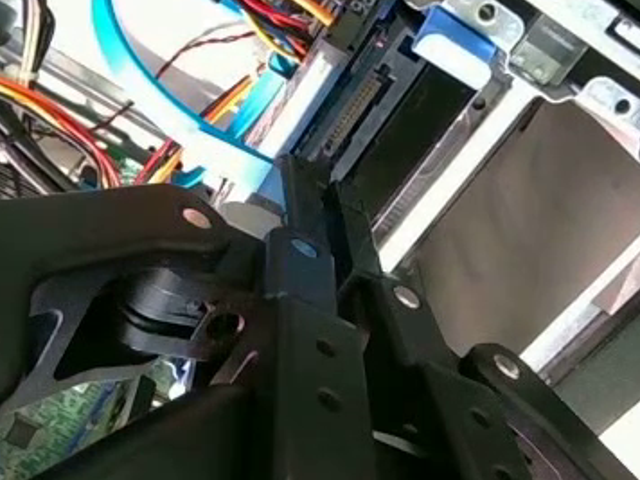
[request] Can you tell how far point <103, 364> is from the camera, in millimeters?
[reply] approx. 109 mm
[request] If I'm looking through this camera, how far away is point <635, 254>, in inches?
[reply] approx. 6.4 in
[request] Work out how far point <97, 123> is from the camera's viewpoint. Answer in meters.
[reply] approx. 0.322 m
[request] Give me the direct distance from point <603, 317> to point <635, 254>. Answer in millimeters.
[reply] approx. 16 mm
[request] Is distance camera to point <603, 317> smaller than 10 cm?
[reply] no
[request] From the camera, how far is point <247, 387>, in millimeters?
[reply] approx. 89 mm
